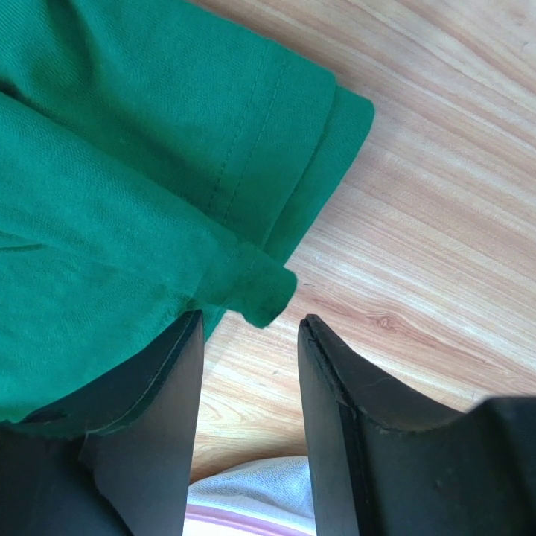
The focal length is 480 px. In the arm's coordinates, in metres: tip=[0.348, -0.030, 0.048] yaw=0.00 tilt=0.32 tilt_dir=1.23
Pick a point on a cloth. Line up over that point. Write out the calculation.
Cloth: pixel (66, 161)
Where the gripper would land: (245, 297)
Gap right in the image ~ -0.047 m
Gap up in the image ~ 0.049 m
Image right, in the arm's axes = (cos(yaw), sin(yaw)) = (cos(0.00), sin(0.00)) = (1.000, 0.000)
Image up, in the arm's axes = (-sin(yaw), cos(yaw)) = (0.000, 1.000)
Move = gap right * image right + gap up * image up = -0.047 * (1.000, 0.000) + 0.049 * (0.000, 1.000) = (-0.047, 0.049) m
New position = tip + move = (0.348, -0.030) + (-0.047, 0.049) = (0.301, 0.019) m
Length of the move = sqrt((-0.047)**2 + 0.049**2) = 0.068 m
Lined up before moving (within 0.02 m)? 0.068 >= 0.02, so no
